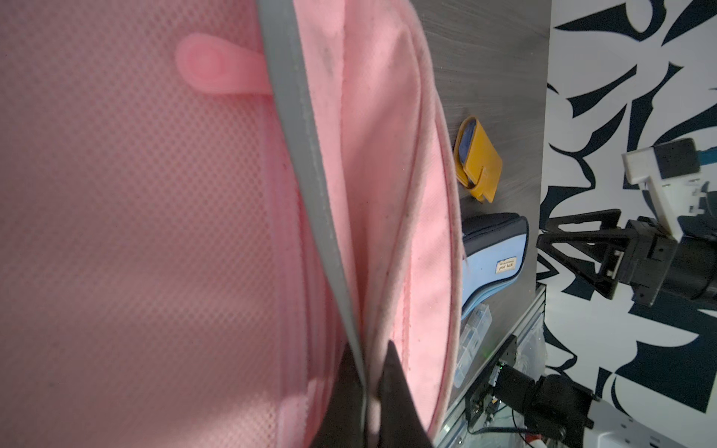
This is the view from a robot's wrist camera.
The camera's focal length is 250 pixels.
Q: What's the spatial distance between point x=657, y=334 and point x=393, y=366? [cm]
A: My estimate is 79.4 cm.
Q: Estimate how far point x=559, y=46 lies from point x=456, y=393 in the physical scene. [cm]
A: ~69.2 cm
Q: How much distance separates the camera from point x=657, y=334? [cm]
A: About 53.4 cm.
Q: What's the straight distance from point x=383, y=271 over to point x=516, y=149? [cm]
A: Approximately 48.9 cm.
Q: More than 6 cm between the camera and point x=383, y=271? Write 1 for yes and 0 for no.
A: 1
